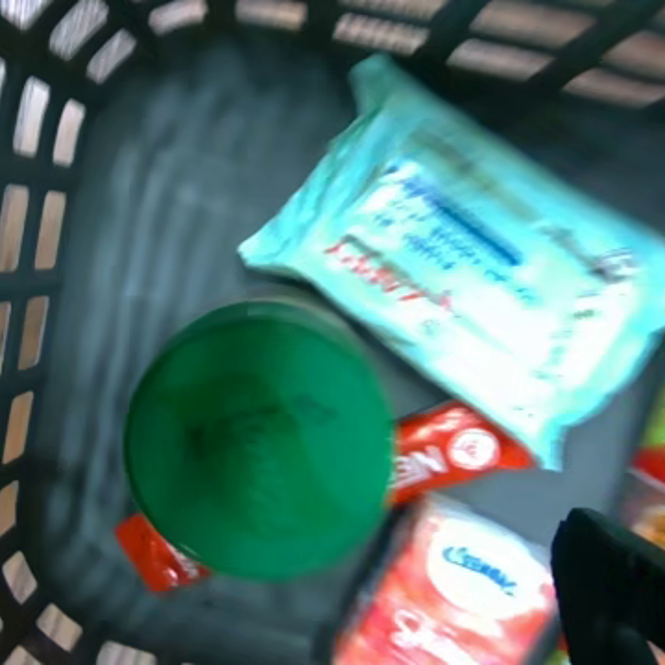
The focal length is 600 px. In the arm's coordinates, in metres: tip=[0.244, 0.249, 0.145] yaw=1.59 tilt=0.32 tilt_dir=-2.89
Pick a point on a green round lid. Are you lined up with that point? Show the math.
Green round lid: at (252, 442)
Going straight down, the gripper lands at: (260, 448)
Offset right in the picture ≈ -0.002 m
Offset up in the picture ≈ 0.001 m
Picture right, in the arm's axes = (cos(yaw), sin(yaw)) = (cos(1.59), sin(1.59)) = (-0.019, 1.000)
Picture up, in the arm's axes = (-sin(yaw), cos(yaw)) = (-1.000, -0.019)
Move = offset right × picture right + offset up × picture up = -0.002 × (-0.019, 1.000) + 0.001 × (-1.000, -0.019) = (-0.001, -0.002) m
Goal = tip + move = (0.244, 0.249) + (-0.001, -0.002) = (0.243, 0.247) m
Length of the move = √((-0.001)² + (-0.002)²) = 0.002 m
Lined up (within 0.02 m)? 0.002 < 0.02, so yes
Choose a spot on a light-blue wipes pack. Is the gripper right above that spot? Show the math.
Light-blue wipes pack: at (479, 244)
Going straight down, the gripper lands at: (260, 448)
Offset right in the picture ≈ 0.064 m
Offset up in the picture ≈ 0.048 m
Picture right, in the arm's axes = (cos(yaw), sin(yaw)) = (cos(1.59), sin(1.59)) = (-0.019, 1.000)
Picture up, in the arm's axes = (-sin(yaw), cos(yaw)) = (-1.000, -0.019)
Move = offset right × picture right + offset up × picture up = 0.064 × (-0.019, 1.000) + 0.048 × (-1.000, -0.019) = (-0.049, 0.063) m
Goal = tip + move = (0.244, 0.249) + (-0.049, 0.063) = (0.195, 0.312) m
Length of the move = √((-0.049)² + 0.063²) = 0.080 m
Lined up (within 0.02 m)? 0.080 ≥ 0.02, so no
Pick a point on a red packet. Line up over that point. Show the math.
Red packet: at (470, 582)
Going straight down, the gripper lands at: (260, 448)
Offset right in the picture ≈ 0.070 m
Offset up in the picture ≈ -0.066 m
Picture right, in the arm's axes = (cos(yaw), sin(yaw)) = (cos(1.59), sin(1.59)) = (-0.019, 1.000)
Picture up, in the arm's axes = (-sin(yaw), cos(yaw)) = (-1.000, -0.019)
Move = offset right × picture right + offset up × picture up = 0.070 × (-0.019, 1.000) + (-0.066) × (-1.000, -0.019) = (0.065, 0.071) m
Goal = tip + move = (0.244, 0.249) + (0.065, 0.071) = (0.309, 0.320) m
Length of the move = √(0.065² + 0.071²) = 0.096 m
Lined up before the move (within 0.02 m)? 0.096 ≥ 0.02, so no
